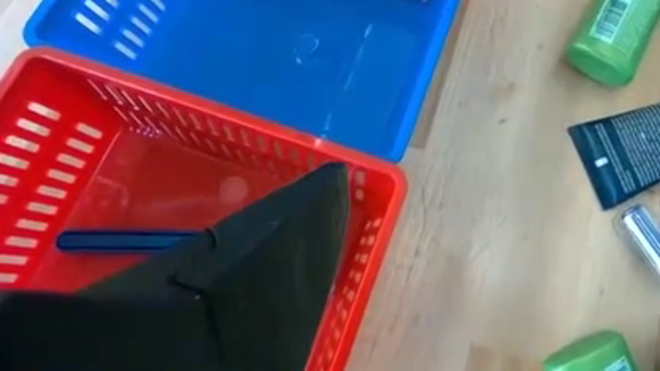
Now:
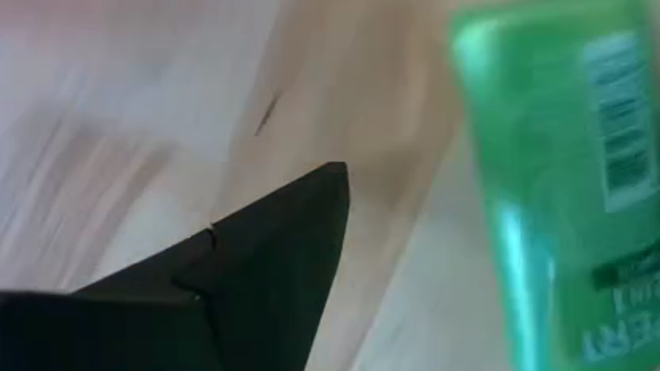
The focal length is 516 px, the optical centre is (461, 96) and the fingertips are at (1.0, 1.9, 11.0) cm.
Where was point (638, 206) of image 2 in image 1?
out of view
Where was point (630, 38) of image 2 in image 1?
[621, 361]
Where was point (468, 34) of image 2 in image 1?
[555, 370]
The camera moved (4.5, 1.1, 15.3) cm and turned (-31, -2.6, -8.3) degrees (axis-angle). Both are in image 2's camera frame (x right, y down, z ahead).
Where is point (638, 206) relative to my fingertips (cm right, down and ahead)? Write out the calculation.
Match in image 1: out of view, so can't triangulate
Estimated depth ≈ 9.6 cm
Right of the camera = (x − centre x) × depth / focal length = (638 − 461) × 9.6 / 516 = 3.3 cm
Down from the camera = (y − centre y) × depth / focal length = (206 − 96) × 9.6 / 516 = 2.0 cm
Offset = (right, down, depth) − fingertips = (3.3, 2.0, 9.6) − (1.0, 1.9, 11.0) = (2.3, 0.1, -1.4) cm
Would the fingertips close on that exact spot? maybe
